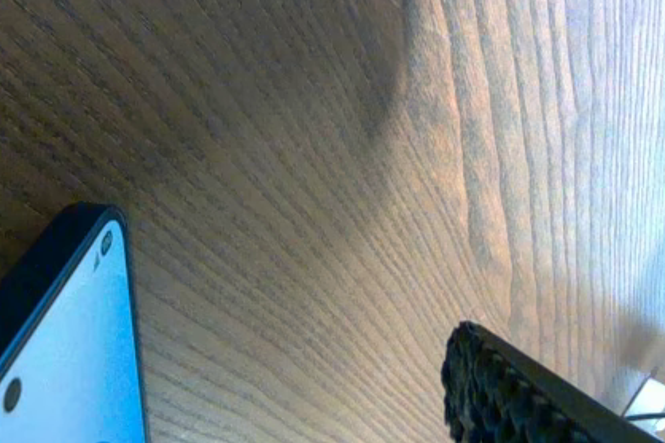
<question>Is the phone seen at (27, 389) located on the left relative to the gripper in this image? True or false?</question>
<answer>True</answer>
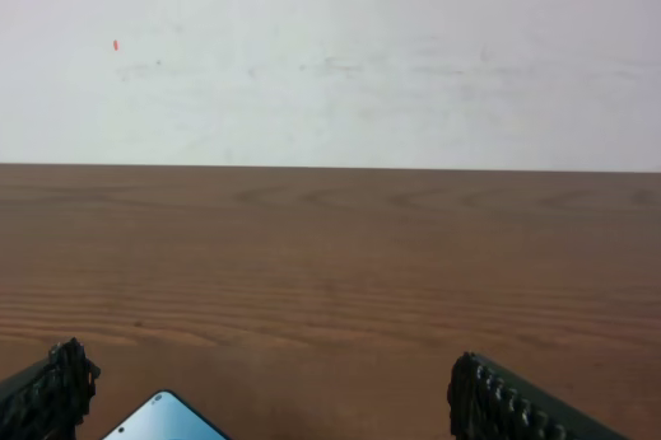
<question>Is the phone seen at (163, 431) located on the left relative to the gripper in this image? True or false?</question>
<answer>True</answer>
